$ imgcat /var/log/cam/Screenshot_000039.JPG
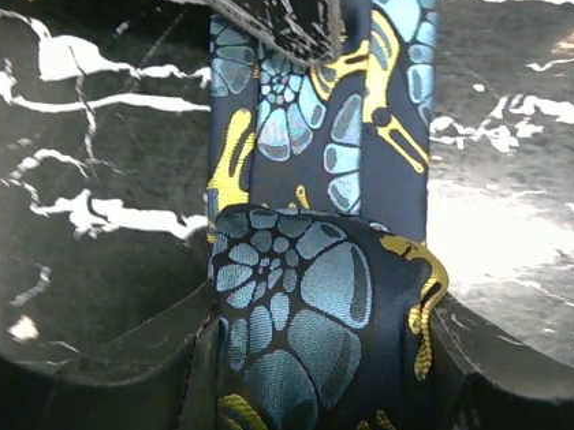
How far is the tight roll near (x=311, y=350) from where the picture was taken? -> 10.1 centimetres
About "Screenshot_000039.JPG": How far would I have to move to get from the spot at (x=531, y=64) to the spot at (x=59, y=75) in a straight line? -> 14.5 centimetres
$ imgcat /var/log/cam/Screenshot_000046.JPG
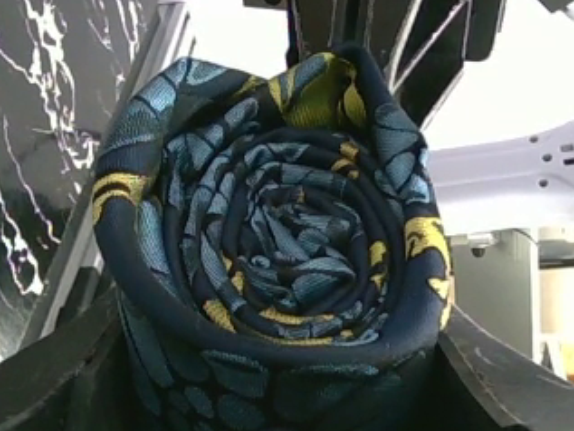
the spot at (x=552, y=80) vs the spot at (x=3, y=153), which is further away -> the spot at (x=552, y=80)
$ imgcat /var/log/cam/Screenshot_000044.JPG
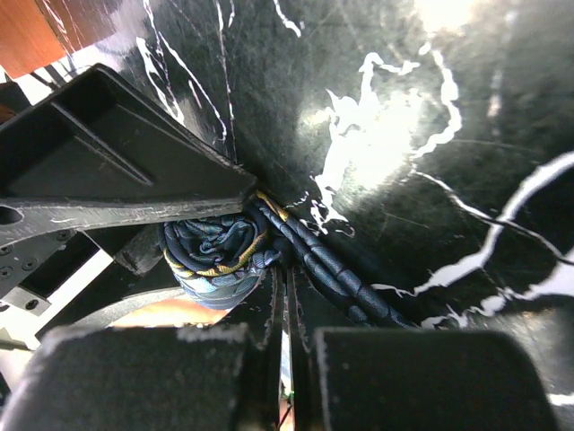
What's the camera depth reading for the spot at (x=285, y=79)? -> 7.8 centimetres
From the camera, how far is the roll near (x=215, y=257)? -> 12.8 centimetres
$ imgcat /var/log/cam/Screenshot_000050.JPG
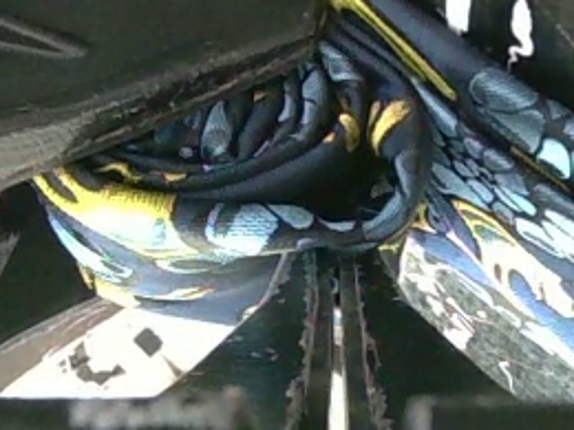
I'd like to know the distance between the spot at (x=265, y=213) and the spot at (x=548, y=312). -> 4.7 centimetres
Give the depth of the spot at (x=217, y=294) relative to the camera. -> 13.6 centimetres
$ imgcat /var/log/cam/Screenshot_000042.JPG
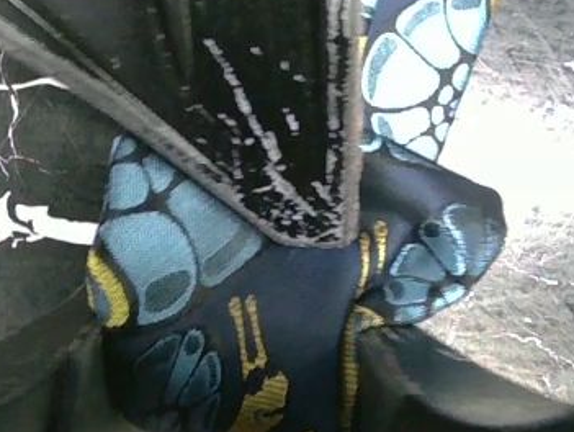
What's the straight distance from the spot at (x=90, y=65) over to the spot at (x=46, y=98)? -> 7.7 centimetres
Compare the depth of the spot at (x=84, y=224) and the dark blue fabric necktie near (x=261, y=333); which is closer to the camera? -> the dark blue fabric necktie near (x=261, y=333)
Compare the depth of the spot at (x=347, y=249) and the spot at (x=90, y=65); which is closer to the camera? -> the spot at (x=90, y=65)
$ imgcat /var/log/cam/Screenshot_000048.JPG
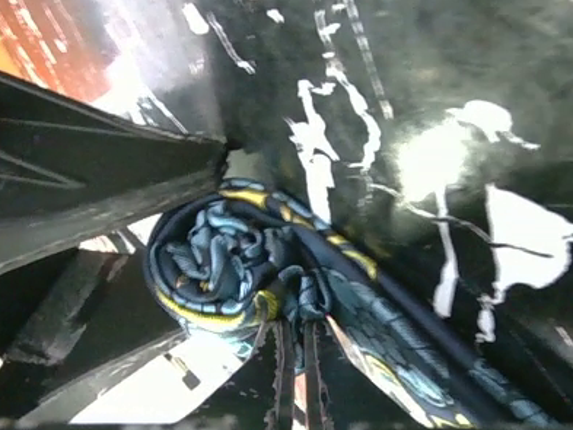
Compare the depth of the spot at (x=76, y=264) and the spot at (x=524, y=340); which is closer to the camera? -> the spot at (x=524, y=340)
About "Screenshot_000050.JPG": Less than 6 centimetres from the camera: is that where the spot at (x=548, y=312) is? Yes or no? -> no
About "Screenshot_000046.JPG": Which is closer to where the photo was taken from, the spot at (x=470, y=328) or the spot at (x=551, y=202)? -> the spot at (x=470, y=328)
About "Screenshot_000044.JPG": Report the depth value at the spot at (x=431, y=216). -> 6.9 centimetres
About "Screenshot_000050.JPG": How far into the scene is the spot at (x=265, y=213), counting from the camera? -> 12.2 centimetres
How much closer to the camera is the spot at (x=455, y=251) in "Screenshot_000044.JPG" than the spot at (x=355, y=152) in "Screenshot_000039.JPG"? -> 8.4 centimetres
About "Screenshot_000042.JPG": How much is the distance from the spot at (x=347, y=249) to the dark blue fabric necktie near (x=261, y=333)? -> 2.0 centimetres
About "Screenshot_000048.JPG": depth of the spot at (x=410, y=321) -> 11.0 centimetres
